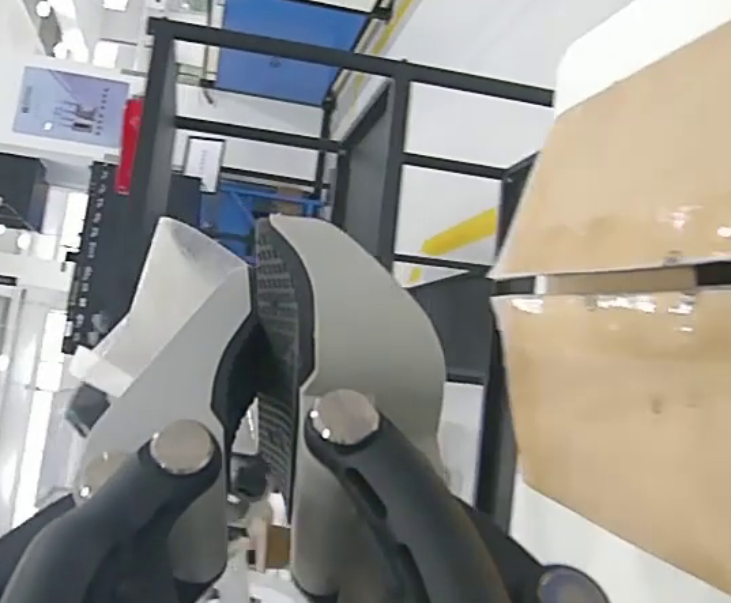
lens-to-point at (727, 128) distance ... 11.0 inches
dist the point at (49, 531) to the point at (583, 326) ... 12.7 inches
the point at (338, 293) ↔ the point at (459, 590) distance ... 1.7 inches
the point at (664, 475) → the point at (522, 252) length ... 5.9 inches
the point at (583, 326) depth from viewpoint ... 14.2 inches
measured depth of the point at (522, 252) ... 16.2 inches
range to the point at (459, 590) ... 2.7 inches
